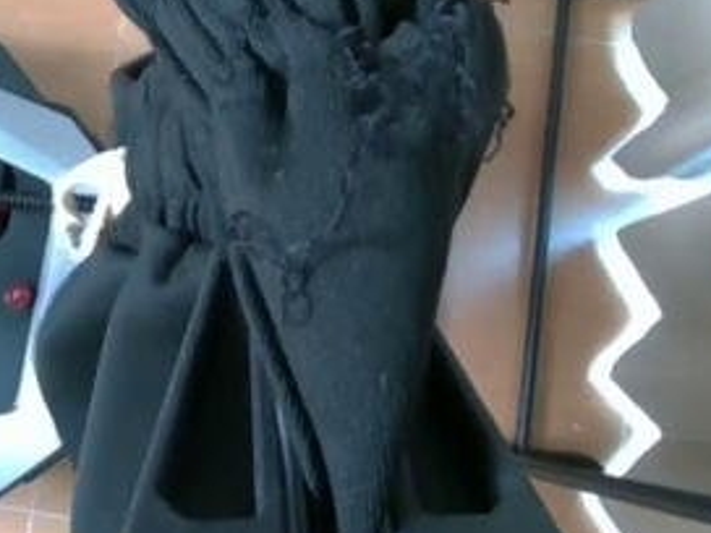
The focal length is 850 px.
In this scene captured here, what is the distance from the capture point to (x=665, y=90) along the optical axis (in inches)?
53.31

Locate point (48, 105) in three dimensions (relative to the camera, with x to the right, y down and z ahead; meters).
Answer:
(-0.372, -0.194, 0.974)

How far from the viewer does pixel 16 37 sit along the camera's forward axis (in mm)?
1202

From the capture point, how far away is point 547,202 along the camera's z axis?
134.2cm

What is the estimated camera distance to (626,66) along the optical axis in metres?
1.403

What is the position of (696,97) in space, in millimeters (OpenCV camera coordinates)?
(467, -234, 1245)

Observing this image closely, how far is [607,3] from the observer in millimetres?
1411

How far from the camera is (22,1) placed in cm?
121.2

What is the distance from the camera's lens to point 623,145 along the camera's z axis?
1374mm

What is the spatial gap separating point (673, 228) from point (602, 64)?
0.335 m

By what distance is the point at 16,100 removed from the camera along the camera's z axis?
956mm

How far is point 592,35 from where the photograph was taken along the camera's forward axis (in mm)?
1399

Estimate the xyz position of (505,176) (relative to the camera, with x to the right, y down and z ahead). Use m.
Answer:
(0.224, -0.137, 1.341)

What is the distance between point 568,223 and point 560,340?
18.2 cm

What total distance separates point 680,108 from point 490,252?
333 mm
